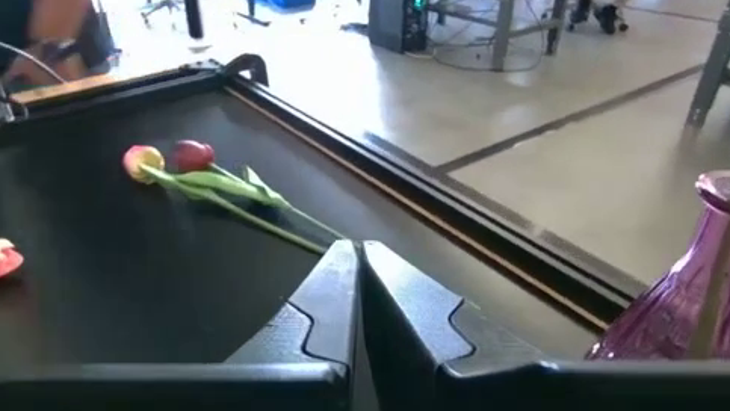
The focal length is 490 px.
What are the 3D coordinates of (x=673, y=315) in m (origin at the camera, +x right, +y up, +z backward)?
(0.129, -0.046, -0.219)

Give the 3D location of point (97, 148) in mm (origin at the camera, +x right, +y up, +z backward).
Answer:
(-312, 66, -542)

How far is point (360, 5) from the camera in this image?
14.555 feet

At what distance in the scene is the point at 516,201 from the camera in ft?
6.368

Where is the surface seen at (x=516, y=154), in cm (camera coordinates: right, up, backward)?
(67.0, 23.0, -225.5)

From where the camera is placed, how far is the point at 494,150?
2.298m

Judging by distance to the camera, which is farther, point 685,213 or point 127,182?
point 685,213

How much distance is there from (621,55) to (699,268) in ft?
12.201

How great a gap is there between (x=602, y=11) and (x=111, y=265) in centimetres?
421.3

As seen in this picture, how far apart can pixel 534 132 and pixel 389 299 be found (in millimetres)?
2525

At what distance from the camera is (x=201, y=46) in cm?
356.2

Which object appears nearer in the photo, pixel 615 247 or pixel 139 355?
pixel 139 355

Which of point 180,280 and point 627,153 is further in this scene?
point 627,153

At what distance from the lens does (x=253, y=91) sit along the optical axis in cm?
65.3

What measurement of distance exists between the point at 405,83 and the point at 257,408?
10.188 feet

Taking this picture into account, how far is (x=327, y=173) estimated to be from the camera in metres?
0.495

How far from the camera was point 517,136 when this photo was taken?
7.909 ft

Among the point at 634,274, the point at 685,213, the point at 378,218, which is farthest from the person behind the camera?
the point at 685,213

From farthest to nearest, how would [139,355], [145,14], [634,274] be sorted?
[145,14]
[634,274]
[139,355]

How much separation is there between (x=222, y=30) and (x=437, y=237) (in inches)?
166.13

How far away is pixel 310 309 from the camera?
0.234ft

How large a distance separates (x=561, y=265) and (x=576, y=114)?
2.513m

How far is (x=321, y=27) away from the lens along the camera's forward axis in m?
4.167
